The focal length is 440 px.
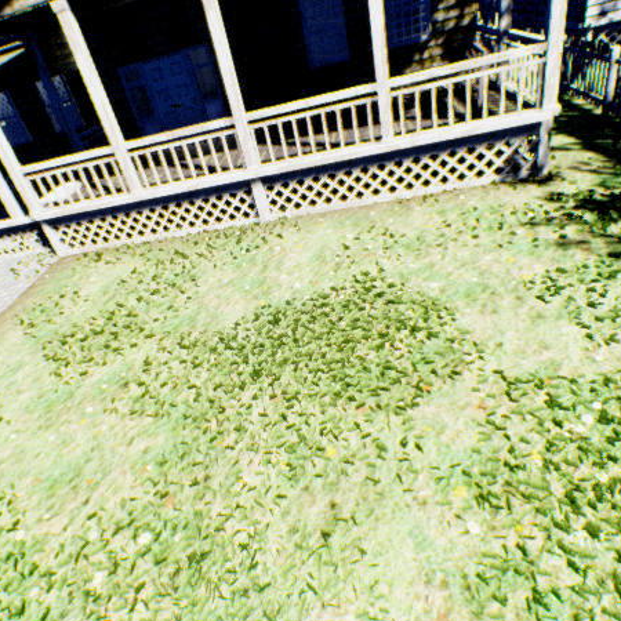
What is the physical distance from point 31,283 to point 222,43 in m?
6.16

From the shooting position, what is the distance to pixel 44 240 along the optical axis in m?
10.8

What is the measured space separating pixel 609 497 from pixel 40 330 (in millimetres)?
7670

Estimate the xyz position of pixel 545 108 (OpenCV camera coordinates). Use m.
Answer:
(3.72, -3.26, 7.53)

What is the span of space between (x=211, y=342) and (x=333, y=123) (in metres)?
6.82

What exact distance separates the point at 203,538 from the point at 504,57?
25.7ft

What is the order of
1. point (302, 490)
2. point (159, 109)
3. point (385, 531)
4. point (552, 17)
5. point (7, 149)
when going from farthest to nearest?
point (159, 109)
point (7, 149)
point (552, 17)
point (302, 490)
point (385, 531)

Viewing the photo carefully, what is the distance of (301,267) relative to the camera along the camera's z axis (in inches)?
282

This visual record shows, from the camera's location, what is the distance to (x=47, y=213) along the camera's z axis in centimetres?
895

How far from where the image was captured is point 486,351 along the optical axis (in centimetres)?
494

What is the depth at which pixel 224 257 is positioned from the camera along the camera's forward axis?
26.2 ft

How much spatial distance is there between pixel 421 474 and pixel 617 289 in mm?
3329

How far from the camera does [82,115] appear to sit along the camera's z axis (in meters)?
12.5

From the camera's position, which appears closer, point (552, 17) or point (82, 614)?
point (82, 614)

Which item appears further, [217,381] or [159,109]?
[159,109]

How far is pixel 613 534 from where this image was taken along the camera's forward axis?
3322mm

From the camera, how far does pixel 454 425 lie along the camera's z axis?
13.9 feet

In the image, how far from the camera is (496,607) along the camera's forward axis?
10.1 ft

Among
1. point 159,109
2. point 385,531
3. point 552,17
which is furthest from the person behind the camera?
point 159,109

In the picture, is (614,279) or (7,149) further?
(7,149)

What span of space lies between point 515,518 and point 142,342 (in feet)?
16.0

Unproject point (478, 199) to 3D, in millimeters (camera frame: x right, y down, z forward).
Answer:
(2811, -1915, 7922)

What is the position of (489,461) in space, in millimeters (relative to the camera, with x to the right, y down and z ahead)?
(1447, 1246, 3906)
